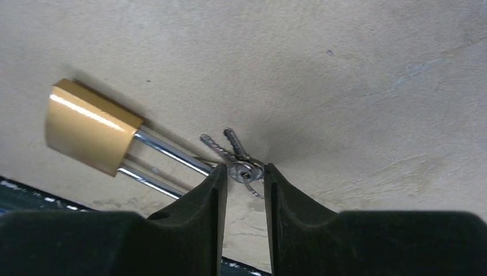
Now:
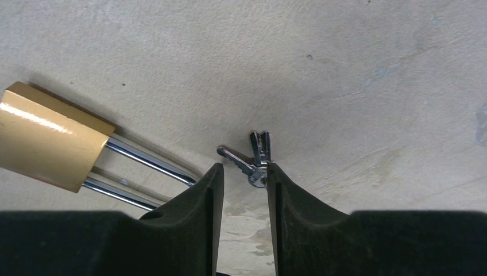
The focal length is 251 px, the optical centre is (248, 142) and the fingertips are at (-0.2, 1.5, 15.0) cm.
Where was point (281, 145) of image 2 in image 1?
[302, 145]
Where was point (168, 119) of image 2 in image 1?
[190, 114]
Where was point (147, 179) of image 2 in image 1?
[174, 169]
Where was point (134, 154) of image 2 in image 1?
[160, 146]
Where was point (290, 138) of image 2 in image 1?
[312, 138]
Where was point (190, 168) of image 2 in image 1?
[213, 162]
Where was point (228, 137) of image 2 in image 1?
[248, 133]
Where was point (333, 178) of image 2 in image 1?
[361, 183]
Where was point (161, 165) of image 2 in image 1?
[185, 158]
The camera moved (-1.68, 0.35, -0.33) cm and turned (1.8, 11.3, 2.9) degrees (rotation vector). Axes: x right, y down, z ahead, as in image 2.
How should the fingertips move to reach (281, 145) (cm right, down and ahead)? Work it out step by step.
Same point in image 1: (302, 145)
Lens distortion: small
With the camera's turn undone = (302, 145) rotated by (-1.8, -11.3, -2.9) degrees = (252, 151)
Disparity in x = 252 − 281 = -29 px
Pixels from centre = 252 − 248 = 4 px
Depth = (focal length × move right − pixels from centre × move ahead) ÷ disparity = (251 × (-1.68) − 4 × (-0.33)) ÷ (-29) = (-421.68 − (-1.32)) ÷ (-29) = -420.36 ÷ (-29) = 14.5 cm
Right of the camera = (x − centre x) × depth ÷ focal length = (281 − 248) × 14.5 ÷ 251 = 1.9 cm
Down from the camera = (y − centre y) × depth ÷ focal length = (145 − 142) × 14.5 ÷ 251 = 0.2 cm
Offset = (right, down, depth) − fingertips = (1.9, 0.2, 14.5) − (-0.2, 1.5, 15.0) = (2.1, -1.3, -0.5) cm
Between the fingers? maybe
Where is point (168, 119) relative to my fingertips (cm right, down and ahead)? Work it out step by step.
Same point in image 1: (190, 114)
Lens distortion: small
With the camera's turn undone = (190, 114) rotated by (-1.8, -11.3, -2.9) degrees = (134, 125)
Disparity in x = 134 − 168 = -34 px
Pixels from centre = 134 − 248 = -114 px
Depth = (focal length × move right − pixels from centre × move ahead) ÷ disparity = (251 × (-1.68) − (-114) × (-0.33)) ÷ (-34) = (-421.68 − 37.62) ÷ (-34) = -459.3 ÷ (-34) = 13.5 cm
Right of the camera = (x − centre x) × depth ÷ focal length = (168 − 248) × 13.5 ÷ 251 = -4.3 cm
Down from the camera = (y − centre y) × depth ÷ focal length = (119 − 142) × 13.5 ÷ 251 = -1.2 cm
Offset = (right, down, depth) − fingertips = (-4.3, -1.2, 13.5) − (-0.2, 1.5, 15.0) = (-4.1, -2.7, -1.5) cm
Between the fingers? no
